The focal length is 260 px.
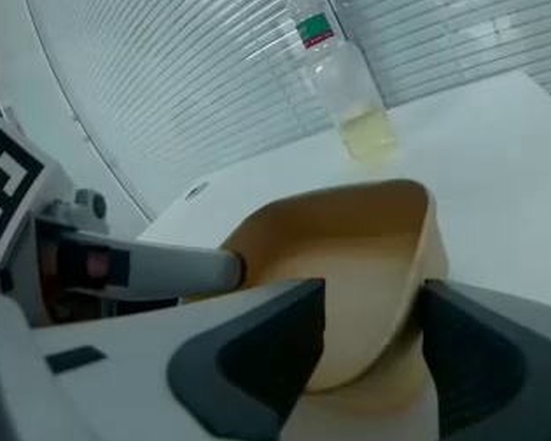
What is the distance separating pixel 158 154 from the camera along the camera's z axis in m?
0.875

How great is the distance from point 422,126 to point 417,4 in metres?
0.212

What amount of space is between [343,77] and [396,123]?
0.452ft

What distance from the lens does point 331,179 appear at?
1.049 ft

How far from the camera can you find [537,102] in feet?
0.547

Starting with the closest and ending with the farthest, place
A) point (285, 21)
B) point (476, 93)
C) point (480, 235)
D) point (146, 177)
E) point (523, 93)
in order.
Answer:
point (480, 235) < point (523, 93) < point (476, 93) < point (285, 21) < point (146, 177)

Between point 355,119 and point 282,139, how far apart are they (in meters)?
0.345

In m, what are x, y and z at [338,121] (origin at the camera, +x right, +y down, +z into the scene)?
(0.065, -0.108, 0.273)

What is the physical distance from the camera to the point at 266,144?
0.620 meters

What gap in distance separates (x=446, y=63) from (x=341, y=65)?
23.4cm

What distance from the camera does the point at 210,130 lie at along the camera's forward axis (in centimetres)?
68.1

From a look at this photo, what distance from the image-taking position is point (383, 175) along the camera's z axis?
257mm

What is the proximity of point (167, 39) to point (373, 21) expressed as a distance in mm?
491

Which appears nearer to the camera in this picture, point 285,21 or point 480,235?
point 480,235

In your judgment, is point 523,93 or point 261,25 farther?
point 261,25

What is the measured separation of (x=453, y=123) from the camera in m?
0.241

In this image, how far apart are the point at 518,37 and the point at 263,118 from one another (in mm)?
526

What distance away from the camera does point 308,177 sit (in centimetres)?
36.3

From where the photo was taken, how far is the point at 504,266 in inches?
4.53

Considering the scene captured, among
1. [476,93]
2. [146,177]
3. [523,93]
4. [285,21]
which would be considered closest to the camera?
[523,93]

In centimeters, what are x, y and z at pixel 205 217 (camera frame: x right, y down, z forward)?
(-11.8, -0.3, 47.7)

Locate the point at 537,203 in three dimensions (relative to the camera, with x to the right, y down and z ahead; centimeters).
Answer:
(16.8, -0.2, 11.7)
